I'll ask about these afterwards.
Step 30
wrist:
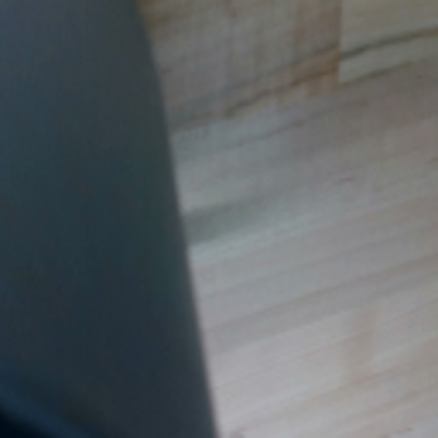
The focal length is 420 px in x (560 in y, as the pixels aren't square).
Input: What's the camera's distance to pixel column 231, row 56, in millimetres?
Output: 117 millimetres
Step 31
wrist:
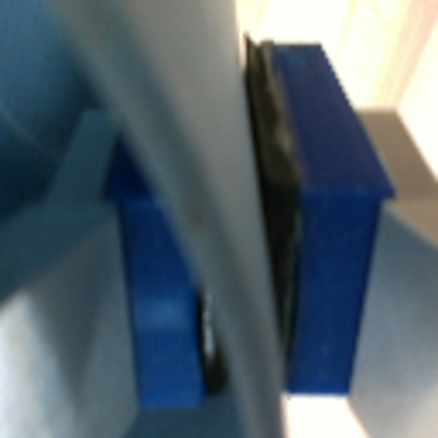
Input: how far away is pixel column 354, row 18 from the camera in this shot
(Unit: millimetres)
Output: 360 millimetres
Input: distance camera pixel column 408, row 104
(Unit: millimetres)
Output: 377 millimetres
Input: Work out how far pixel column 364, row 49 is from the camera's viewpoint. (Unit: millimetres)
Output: 366 millimetres
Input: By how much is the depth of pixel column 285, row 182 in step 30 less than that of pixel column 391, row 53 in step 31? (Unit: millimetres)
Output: 229 millimetres
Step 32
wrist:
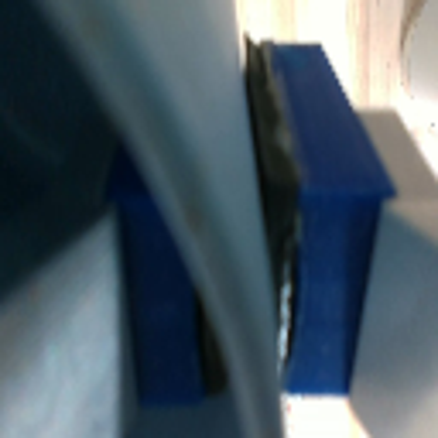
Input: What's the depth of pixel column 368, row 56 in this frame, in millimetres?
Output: 562 millimetres
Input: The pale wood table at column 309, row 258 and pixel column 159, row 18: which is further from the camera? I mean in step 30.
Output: the pale wood table at column 309, row 258
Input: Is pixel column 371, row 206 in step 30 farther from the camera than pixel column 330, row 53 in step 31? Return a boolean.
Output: false
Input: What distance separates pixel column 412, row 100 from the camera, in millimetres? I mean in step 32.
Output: 591 millimetres
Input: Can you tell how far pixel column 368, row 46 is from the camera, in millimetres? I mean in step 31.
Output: 366 millimetres
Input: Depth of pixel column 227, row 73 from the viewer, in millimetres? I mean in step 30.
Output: 119 millimetres
